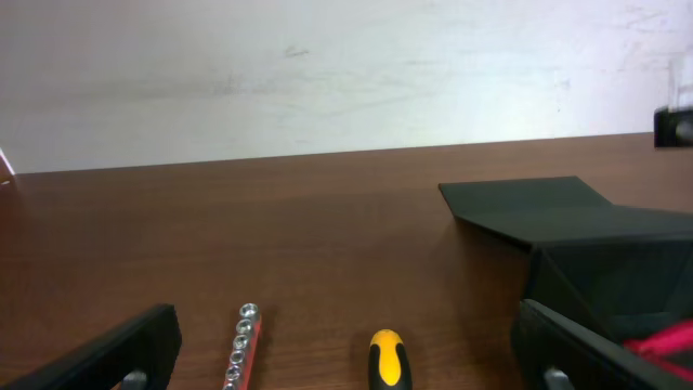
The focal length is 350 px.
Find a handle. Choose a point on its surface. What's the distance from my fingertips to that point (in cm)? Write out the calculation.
Where the fingertips would meet: pixel (344, 320), depth ≈ 9.5 cm
Handle: pixel (388, 363), depth ≈ 23.4 cm
Ahead = object depth - fingertip depth = 23.4 - 9.5 = 13.9 cm
Right of the fingertips ≈ 2.8 cm
Down from the fingertips ≈ 7.8 cm
Total distance = √(ahead² + right² + down²) = √(13.9² + 2.8² + 7.8²) = 16.2 cm
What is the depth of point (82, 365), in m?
0.06
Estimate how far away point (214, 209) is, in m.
0.47
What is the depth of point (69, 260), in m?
0.39
